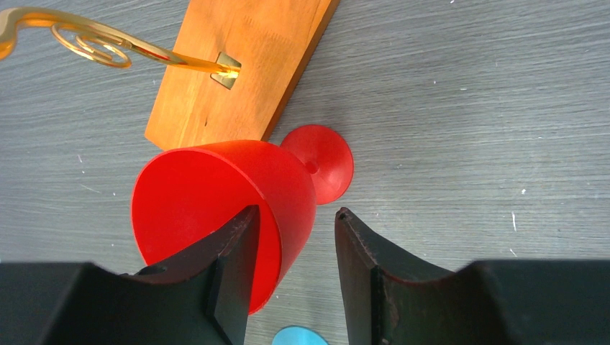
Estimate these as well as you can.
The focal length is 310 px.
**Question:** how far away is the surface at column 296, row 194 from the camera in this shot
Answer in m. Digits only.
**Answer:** 0.155

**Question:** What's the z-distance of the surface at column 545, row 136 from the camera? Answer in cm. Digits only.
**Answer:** 22.5

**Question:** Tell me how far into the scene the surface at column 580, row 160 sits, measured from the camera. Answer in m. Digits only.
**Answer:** 0.221

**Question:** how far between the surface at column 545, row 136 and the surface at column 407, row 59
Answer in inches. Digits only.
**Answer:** 4.6

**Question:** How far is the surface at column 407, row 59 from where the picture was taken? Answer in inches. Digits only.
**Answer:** 9.7

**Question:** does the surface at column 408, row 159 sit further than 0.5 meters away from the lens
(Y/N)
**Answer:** N

